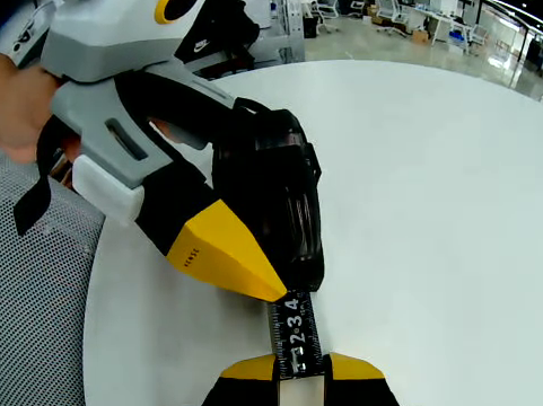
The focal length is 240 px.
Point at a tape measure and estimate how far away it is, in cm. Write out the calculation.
Pixel: (296, 344)
Edge pixels: (272, 339), (317, 330)
Size in pixels = √((317 − 272)² + (339 − 330)²) = 46 px
Physical size ≈ 2.2 cm
Distance = focal length × physical size / size in pixels = 240 × 2.2 / 46 = 11.5 cm
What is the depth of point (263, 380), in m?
0.074
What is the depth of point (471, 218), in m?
0.156
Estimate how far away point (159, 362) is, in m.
0.124
